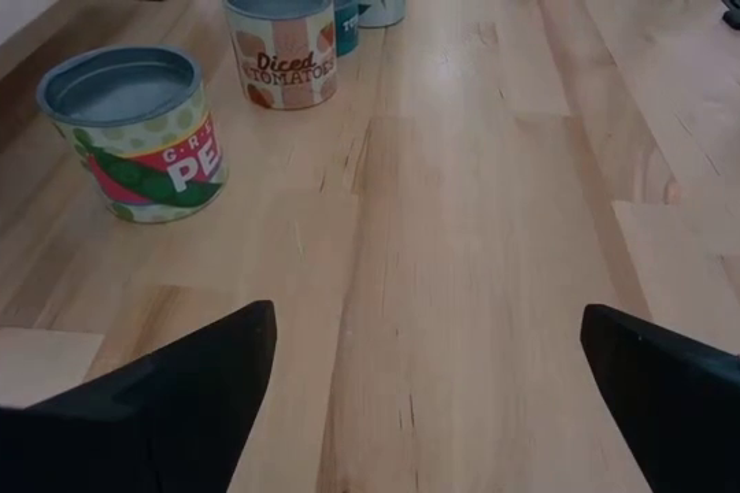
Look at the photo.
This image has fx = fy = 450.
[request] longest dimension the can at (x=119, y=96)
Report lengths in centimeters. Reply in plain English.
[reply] The longest side of the can at (x=119, y=96) is approximately 8.4 cm.
